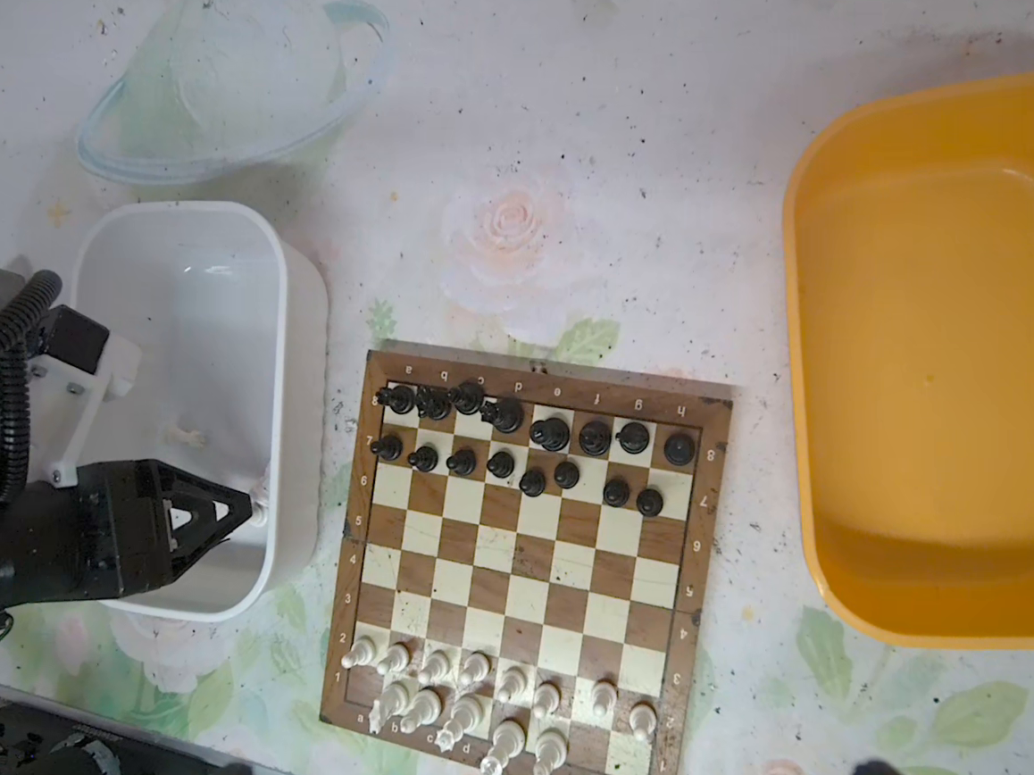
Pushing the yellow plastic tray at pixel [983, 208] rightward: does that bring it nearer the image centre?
No

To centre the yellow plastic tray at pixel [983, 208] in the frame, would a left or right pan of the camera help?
Right

